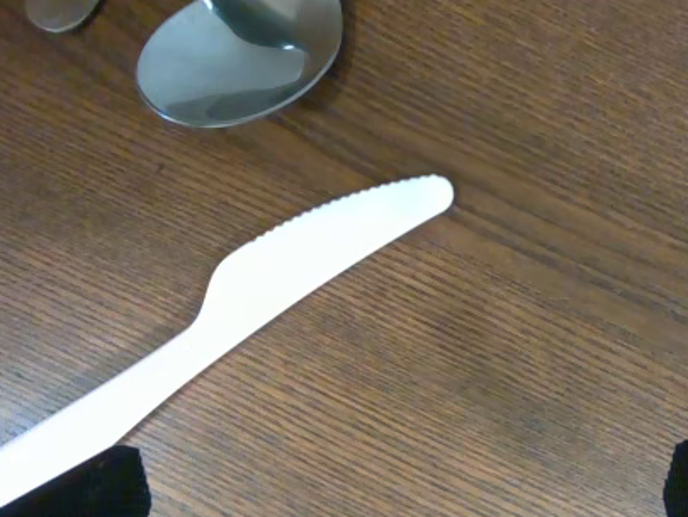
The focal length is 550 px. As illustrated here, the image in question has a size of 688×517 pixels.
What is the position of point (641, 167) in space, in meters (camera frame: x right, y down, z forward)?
(0.088, -0.027, 0.155)

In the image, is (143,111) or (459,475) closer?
(459,475)

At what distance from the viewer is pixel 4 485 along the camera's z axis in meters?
0.170

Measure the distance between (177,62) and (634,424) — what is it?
16.2cm

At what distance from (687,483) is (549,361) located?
2.80 inches

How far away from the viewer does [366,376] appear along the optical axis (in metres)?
0.160

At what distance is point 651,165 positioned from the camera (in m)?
0.154

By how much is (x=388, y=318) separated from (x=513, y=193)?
52mm

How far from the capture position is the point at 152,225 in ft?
0.567

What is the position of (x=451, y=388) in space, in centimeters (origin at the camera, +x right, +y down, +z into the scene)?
(3.1, 3.8, 15.6)

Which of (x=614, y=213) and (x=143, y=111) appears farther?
(x=143, y=111)

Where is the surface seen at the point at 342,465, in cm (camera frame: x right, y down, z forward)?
(0.0, 6.0, 15.8)

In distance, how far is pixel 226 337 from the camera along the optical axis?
164 mm

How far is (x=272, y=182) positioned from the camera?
16.9 centimetres

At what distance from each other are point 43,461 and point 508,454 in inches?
5.31

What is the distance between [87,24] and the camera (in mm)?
182

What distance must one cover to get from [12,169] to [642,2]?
0.649ft

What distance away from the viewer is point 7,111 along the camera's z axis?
0.182 m

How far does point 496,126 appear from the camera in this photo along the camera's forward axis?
0.162m

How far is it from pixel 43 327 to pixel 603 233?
168 mm
